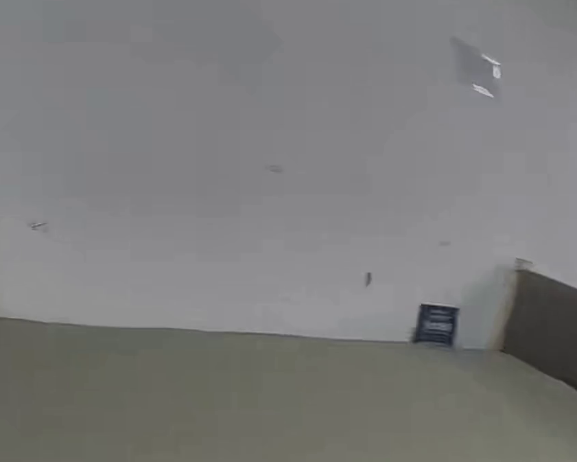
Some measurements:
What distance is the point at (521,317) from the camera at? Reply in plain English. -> Roughly 1232 mm from the viewpoint.
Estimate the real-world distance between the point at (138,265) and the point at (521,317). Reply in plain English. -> My estimate is 1276 mm.
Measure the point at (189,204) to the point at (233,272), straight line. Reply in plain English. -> Around 230 mm.
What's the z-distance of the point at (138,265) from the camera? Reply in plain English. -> About 1020 mm.
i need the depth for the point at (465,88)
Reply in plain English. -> It's roughly 1265 mm from the lens.
